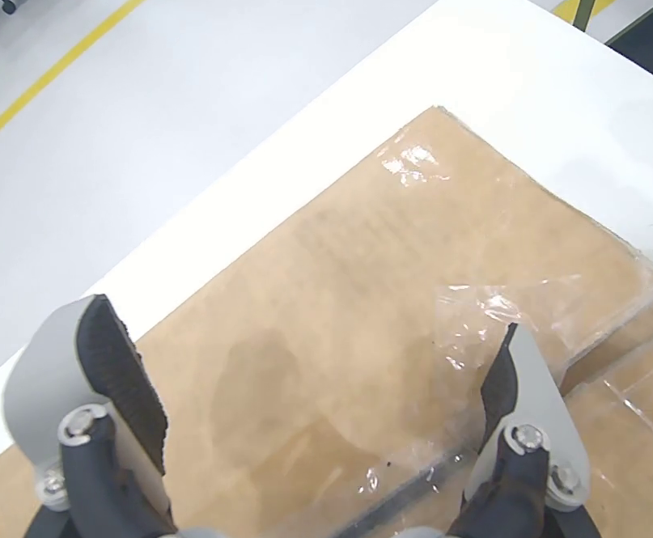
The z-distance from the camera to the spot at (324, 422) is 5.7 in.
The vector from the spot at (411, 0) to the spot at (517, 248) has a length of 56.3 in.
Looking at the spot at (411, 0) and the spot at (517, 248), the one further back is the spot at (411, 0).
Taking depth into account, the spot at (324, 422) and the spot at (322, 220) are 3.4 in apart.
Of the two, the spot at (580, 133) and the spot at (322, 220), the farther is the spot at (580, 133).
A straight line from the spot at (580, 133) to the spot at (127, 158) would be 55.5 in long.
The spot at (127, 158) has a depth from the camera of 53.9 in.
